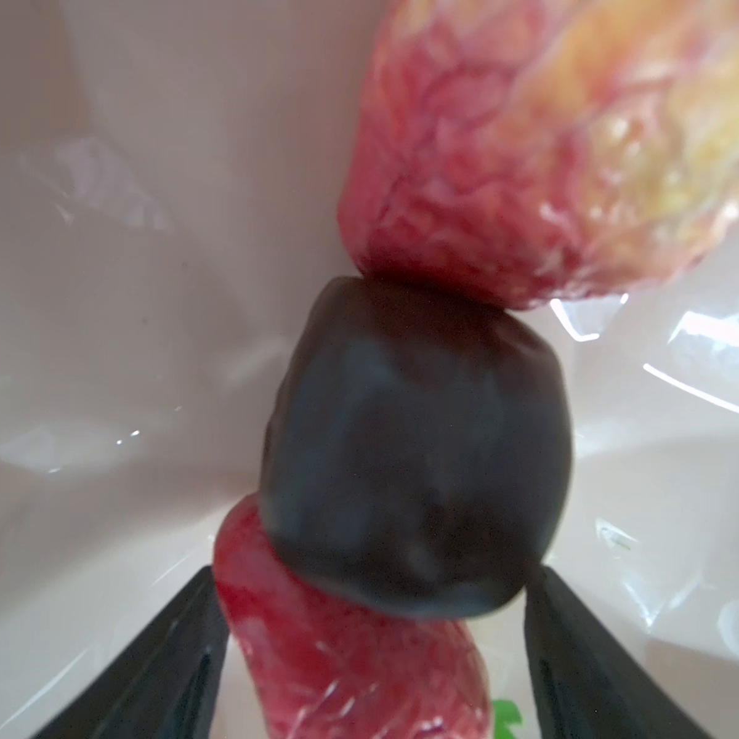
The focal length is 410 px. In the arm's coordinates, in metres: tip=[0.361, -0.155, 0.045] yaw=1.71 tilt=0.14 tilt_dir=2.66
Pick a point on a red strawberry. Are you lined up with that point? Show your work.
Red strawberry: at (350, 660)
Going straight down, the gripper lands at: (368, 596)
Gap right in the image ≈ -0.005 m
Gap up in the image ≈ 0.007 m (measured parallel to the ground, though from here the point appears below the landing spot)
Image right, in the arm's axes = (cos(yaw), sin(yaw)) = (cos(1.71), sin(1.71)) = (-0.139, 0.990)
Image up, in the arm's axes = (-sin(yaw), cos(yaw)) = (-0.990, -0.139)
Move = gap right × image right + gap up × image up = -0.005 × (-0.139, 0.990) + 0.007 × (-0.990, -0.139) = (-0.006, -0.006) m
Goal = tip + move = (0.361, -0.155) + (-0.006, -0.006) = (0.355, -0.161) m
Length of the move = √((-0.006)² + (-0.006)²) = 0.008 m
Lined up (within 0.02 m)? 0.008 < 0.02, so yes
